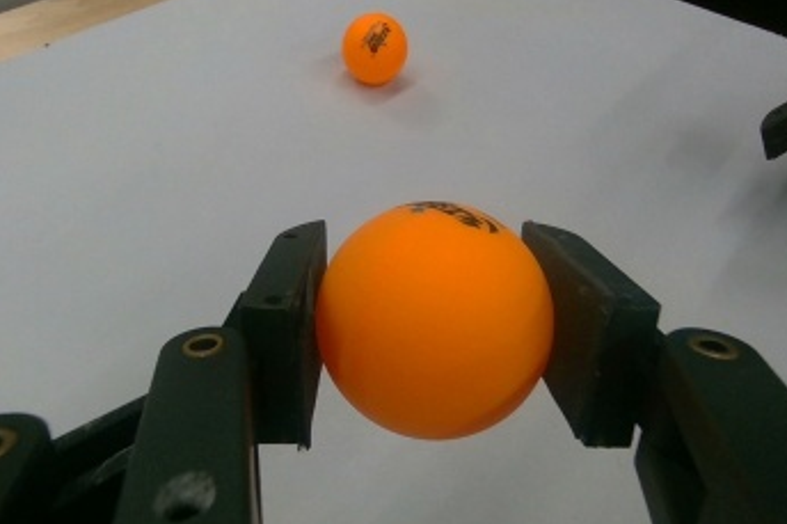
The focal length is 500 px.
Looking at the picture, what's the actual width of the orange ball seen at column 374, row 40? Side to side, the width of the orange ball seen at column 374, row 40 is about 4 cm.
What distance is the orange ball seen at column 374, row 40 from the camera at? The estimated depth of the orange ball seen at column 374, row 40 from the camera is 28 cm.
